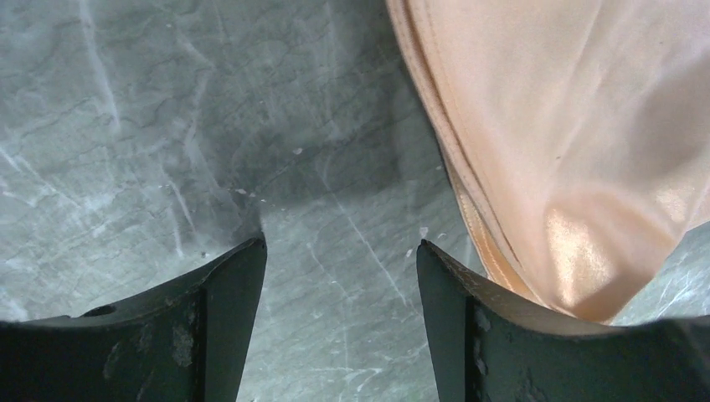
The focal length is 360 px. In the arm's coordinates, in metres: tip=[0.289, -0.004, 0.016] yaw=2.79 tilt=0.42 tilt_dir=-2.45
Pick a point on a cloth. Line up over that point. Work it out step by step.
Cloth: at (563, 84)
Going straight down, the gripper lands at: (334, 231)
Offset right in the image: about 0.091 m
Offset up in the image: about 0.061 m
Image right, in the arm's axes = (cos(yaw), sin(yaw)) = (cos(2.79), sin(2.79)) = (-0.939, 0.344)
Image up, in the arm's axes = (-sin(yaw), cos(yaw)) = (-0.344, -0.939)
Move = offset right * image right + offset up * image up = 0.091 * (-0.939, 0.344) + 0.061 * (-0.344, -0.939) = (-0.106, -0.026) m
New position = tip + move = (0.289, -0.004) + (-0.106, -0.026) = (0.183, -0.030) m
Distance to move = sqrt((-0.106)^2 + (-0.026)^2) = 0.109 m
Lined up before the move (within 0.02 m)? 0.109 >= 0.02, so no
